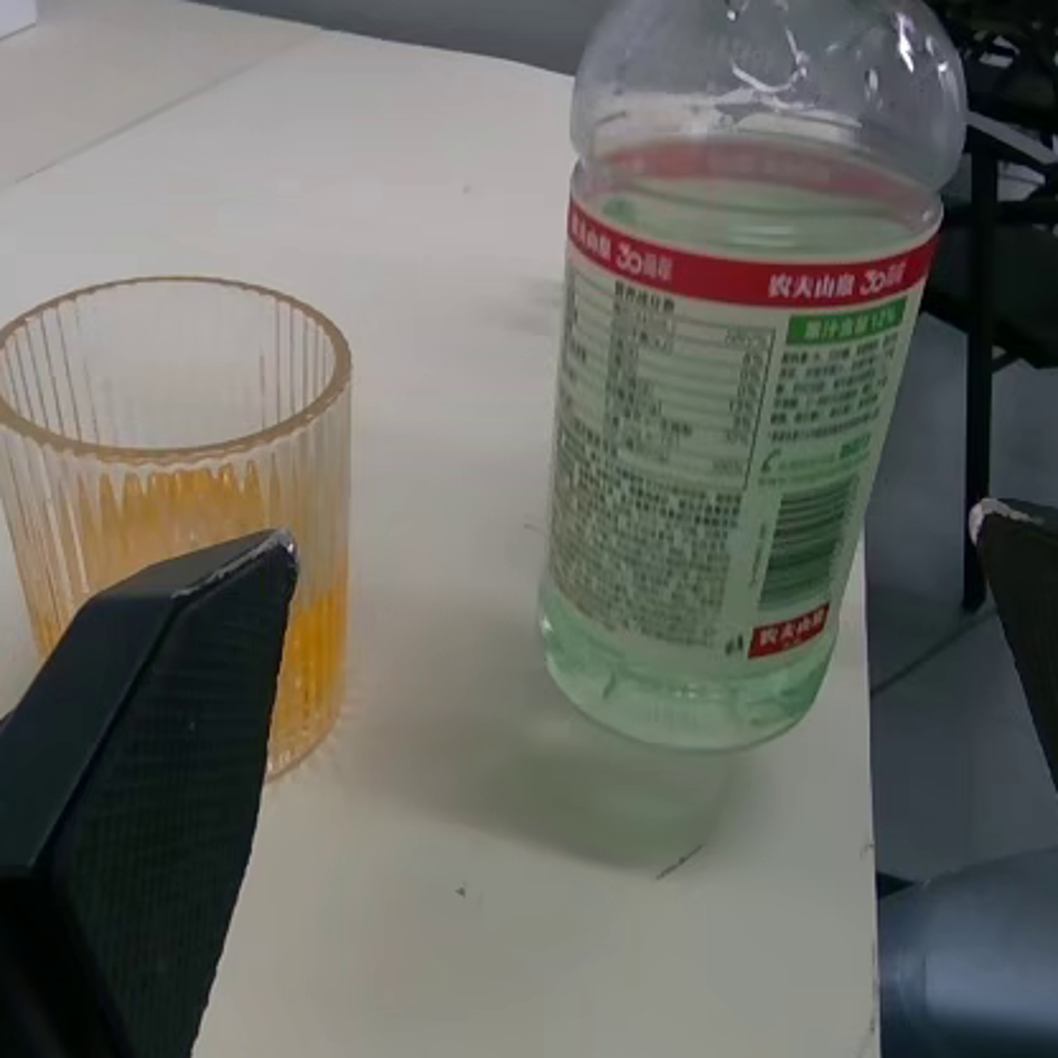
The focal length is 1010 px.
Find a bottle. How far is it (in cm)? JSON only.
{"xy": [766, 103], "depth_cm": 15.0}
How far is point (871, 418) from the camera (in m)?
0.175
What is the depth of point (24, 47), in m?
0.623
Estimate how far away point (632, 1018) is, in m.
0.192
